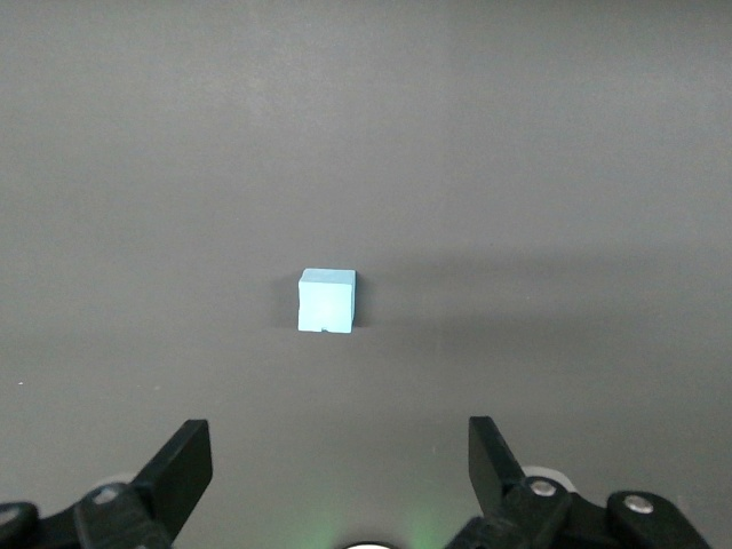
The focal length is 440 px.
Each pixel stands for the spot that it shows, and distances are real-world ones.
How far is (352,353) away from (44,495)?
52.1 centimetres

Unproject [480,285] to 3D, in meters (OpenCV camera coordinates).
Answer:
(0.140, 0.007, 0.556)

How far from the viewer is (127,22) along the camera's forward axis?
0.482 m

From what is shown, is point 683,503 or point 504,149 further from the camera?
point 683,503

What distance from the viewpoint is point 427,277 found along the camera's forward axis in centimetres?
55.5

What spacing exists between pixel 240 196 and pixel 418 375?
1.058ft

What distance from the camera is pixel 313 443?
0.624 m

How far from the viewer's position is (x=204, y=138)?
1.687ft

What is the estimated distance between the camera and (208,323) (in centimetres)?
57.7

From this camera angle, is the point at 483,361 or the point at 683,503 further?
the point at 683,503

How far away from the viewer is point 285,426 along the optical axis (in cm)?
61.7

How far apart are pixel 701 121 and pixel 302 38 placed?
459 millimetres

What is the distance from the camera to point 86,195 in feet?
1.752

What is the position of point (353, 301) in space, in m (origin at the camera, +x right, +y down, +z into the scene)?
(-0.019, 0.026, 0.530)

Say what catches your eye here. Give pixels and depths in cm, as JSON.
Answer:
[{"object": "cube", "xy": [325, 300], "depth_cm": 49.2}]

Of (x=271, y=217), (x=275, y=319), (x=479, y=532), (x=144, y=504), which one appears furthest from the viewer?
(x=275, y=319)

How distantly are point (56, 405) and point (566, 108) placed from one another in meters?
0.767

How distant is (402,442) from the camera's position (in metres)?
0.620
